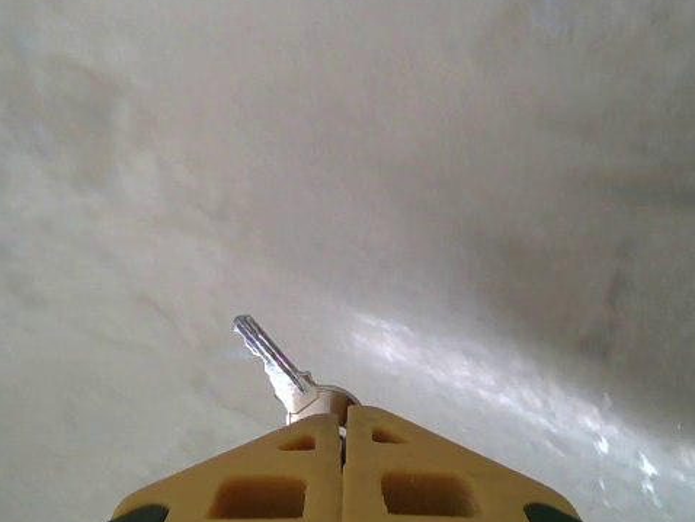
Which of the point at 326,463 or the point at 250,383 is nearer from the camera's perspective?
the point at 326,463

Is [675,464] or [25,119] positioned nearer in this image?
[675,464]

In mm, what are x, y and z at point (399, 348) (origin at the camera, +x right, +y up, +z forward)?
(12, -21, 137)

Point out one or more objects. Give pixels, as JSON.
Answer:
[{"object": "small silvery key", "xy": [271, 358]}]

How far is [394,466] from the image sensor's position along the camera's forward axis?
74 mm

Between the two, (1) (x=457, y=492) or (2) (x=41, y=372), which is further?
(2) (x=41, y=372)

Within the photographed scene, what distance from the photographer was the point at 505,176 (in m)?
0.116

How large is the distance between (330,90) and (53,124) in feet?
0.374

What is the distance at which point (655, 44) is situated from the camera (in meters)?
0.098

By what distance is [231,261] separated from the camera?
0.160m

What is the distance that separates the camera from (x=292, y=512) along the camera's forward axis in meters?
0.075

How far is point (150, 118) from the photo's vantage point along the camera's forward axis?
0.549 ft

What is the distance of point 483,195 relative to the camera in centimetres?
11.9

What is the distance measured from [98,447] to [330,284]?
0.420ft

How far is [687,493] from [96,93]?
186mm

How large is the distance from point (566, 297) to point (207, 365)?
0.350ft

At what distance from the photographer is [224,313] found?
16.5 cm

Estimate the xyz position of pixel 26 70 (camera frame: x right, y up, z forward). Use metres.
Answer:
(-0.112, 0.067, 0.195)
